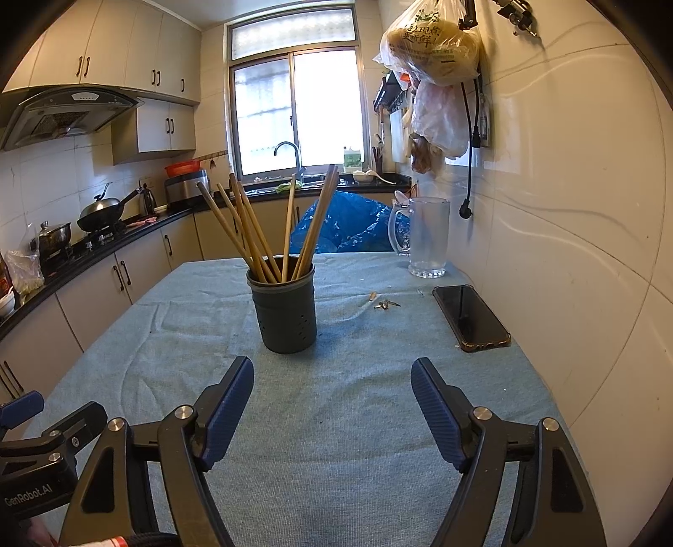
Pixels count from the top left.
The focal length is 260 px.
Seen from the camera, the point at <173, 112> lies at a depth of 1358 millimetres.
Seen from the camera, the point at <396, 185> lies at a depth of 1370 millimetres.
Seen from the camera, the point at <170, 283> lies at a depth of 534 millimetres.
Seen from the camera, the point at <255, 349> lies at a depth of 325 millimetres.
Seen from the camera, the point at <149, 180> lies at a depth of 1563 millimetres.
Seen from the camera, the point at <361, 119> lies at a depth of 1734 millimetres.
